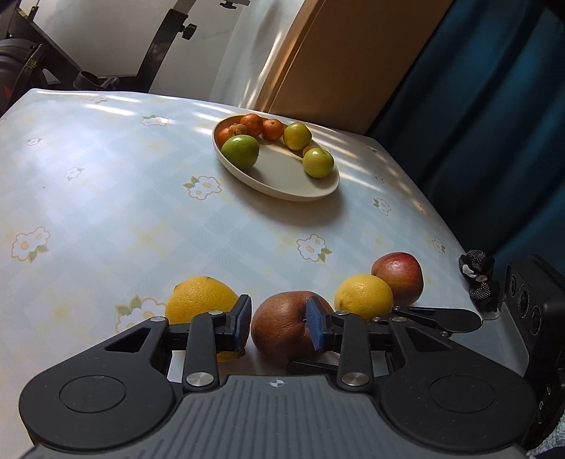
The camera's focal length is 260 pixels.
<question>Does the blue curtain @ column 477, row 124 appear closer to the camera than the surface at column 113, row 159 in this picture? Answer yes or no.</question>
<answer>no</answer>
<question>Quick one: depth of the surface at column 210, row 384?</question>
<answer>6.0 centimetres</answer>
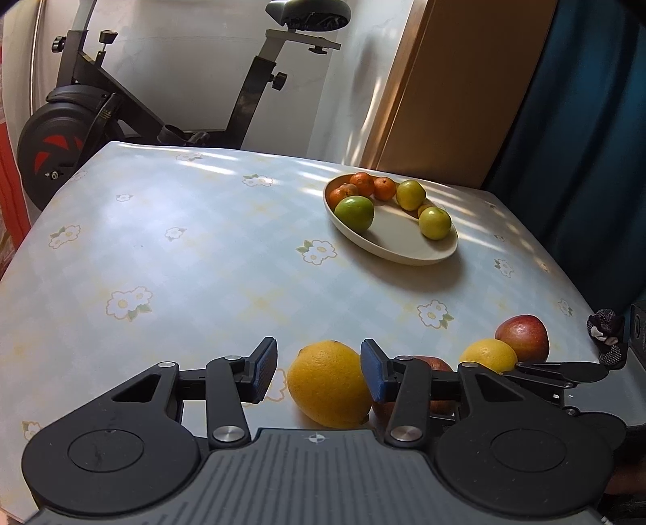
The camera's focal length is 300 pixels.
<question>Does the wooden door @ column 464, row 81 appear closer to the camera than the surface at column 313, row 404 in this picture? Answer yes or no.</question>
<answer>no</answer>
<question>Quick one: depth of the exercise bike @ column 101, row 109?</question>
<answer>58.2 centimetres</answer>
